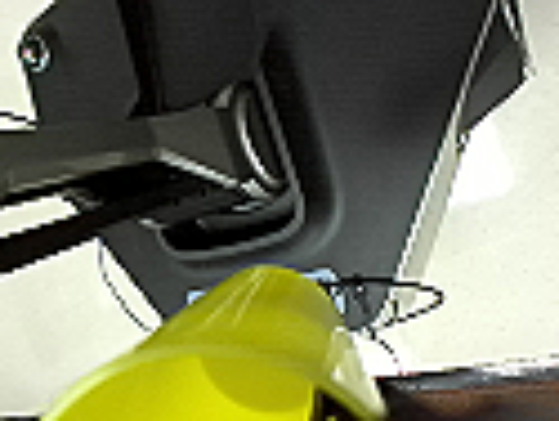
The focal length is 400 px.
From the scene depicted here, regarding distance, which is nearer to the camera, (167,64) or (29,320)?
(167,64)

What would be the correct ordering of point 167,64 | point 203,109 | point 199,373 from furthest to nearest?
point 167,64
point 203,109
point 199,373

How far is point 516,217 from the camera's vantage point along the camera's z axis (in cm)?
66.3

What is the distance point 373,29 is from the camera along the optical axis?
1.318 feet

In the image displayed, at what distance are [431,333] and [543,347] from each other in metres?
0.190

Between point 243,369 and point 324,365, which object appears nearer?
point 324,365

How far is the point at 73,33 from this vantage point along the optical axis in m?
0.595

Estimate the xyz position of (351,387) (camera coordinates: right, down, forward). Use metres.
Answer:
(0.016, 0.039, 0.089)

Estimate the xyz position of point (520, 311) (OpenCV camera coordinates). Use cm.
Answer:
(42.5, 17.8, 69.9)

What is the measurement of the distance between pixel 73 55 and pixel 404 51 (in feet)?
1.569

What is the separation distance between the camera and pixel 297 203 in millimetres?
426

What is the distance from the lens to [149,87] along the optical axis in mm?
565

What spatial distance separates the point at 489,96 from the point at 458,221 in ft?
1.044

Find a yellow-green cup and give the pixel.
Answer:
(239, 360)

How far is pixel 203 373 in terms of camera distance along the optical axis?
0.142 meters

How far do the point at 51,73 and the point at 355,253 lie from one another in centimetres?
53.6

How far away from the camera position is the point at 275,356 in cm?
9.3

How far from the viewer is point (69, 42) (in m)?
0.601
